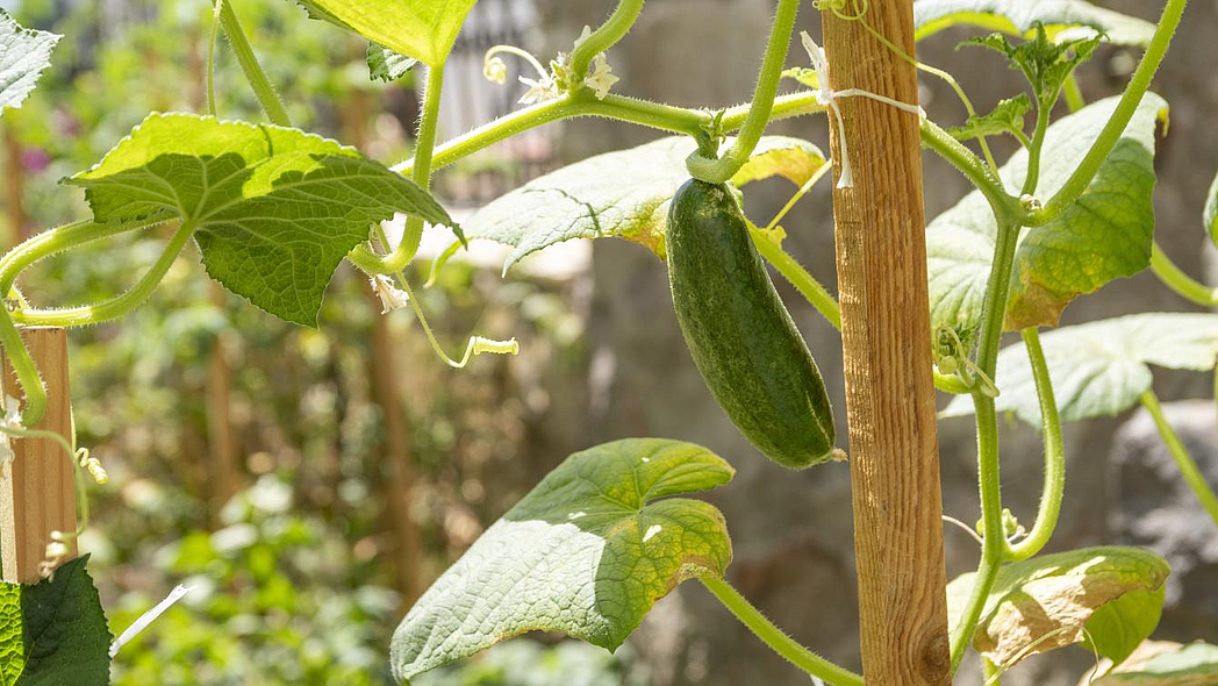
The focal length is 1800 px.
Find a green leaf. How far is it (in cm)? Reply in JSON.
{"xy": [256, 201], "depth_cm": 70.4}
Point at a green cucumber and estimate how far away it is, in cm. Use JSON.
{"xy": [743, 330], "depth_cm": 73.9}
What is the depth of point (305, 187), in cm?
68.7
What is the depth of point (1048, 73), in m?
0.79
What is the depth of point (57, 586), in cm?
72.6
